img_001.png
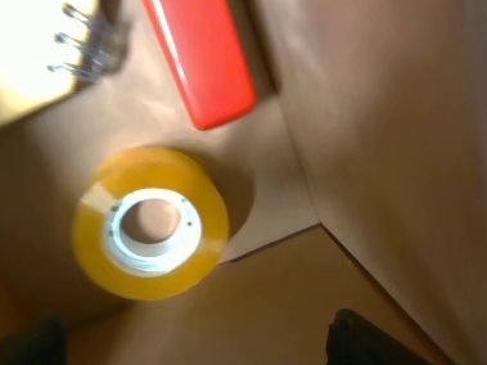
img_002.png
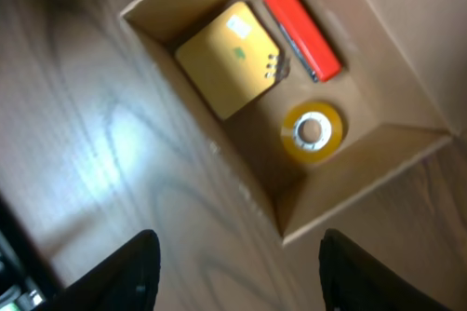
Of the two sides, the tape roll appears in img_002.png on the right.
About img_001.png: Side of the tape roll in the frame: left.
